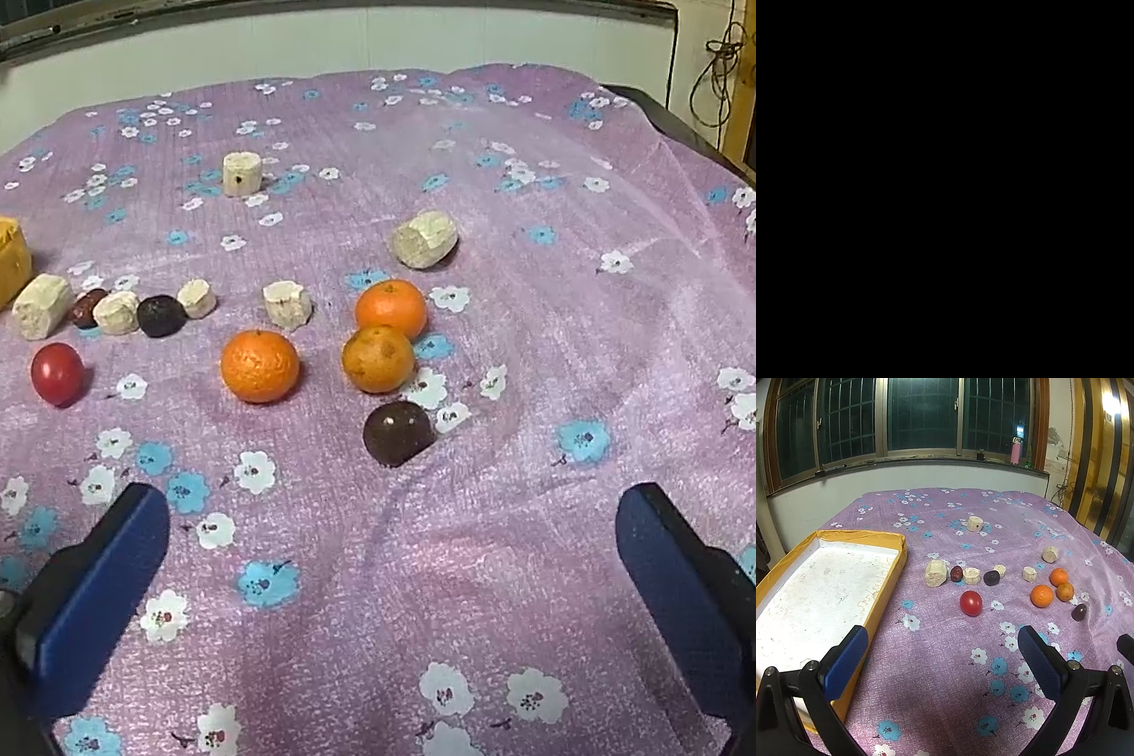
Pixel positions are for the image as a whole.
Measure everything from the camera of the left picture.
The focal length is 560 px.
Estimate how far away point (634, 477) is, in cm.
19.6
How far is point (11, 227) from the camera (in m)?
0.328
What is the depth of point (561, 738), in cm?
12.4
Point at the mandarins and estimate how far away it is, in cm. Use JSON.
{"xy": [259, 365], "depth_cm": 23.3}
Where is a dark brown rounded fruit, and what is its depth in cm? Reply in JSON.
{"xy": [397, 433], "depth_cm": 21.2}
